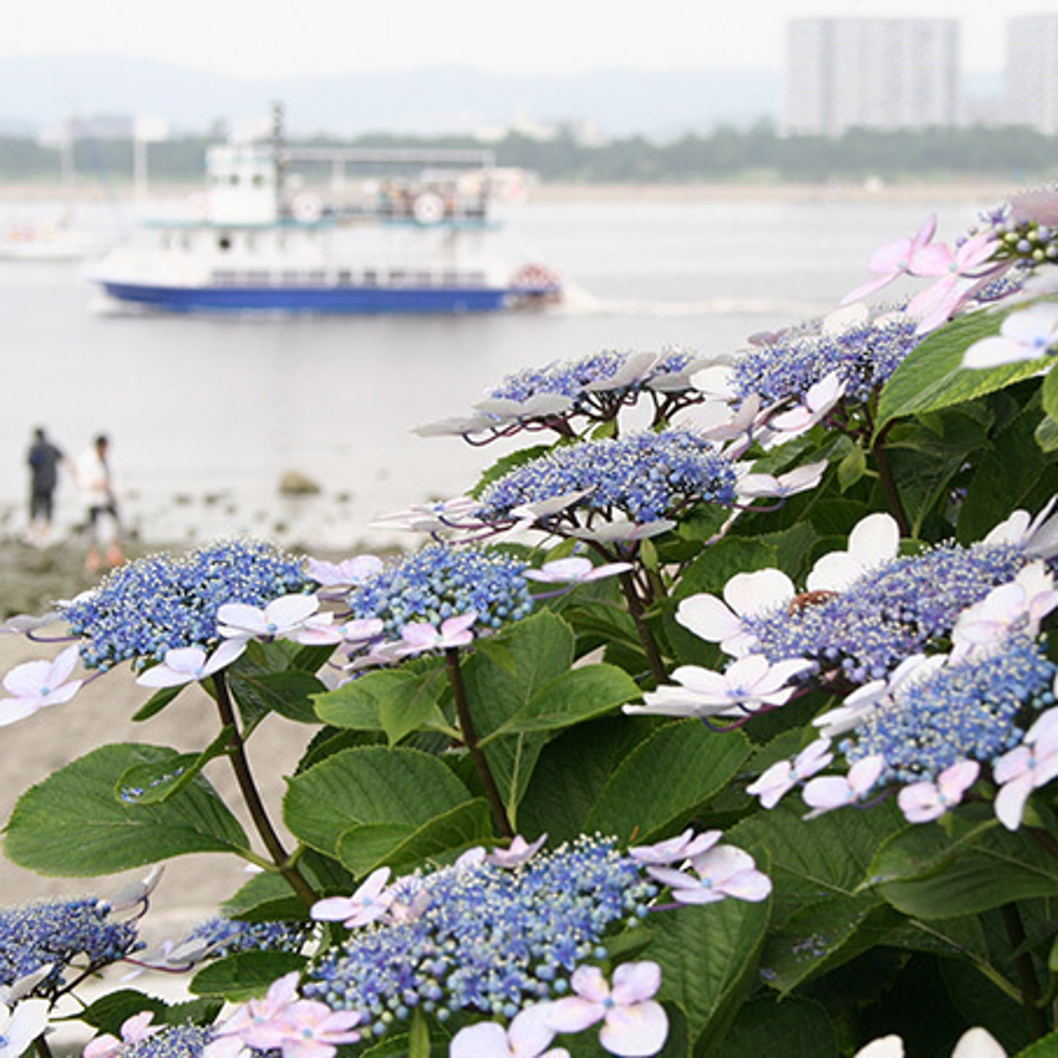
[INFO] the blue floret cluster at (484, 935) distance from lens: 781 mm
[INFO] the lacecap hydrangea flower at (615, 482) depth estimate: 799 mm
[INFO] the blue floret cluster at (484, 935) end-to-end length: 116 mm
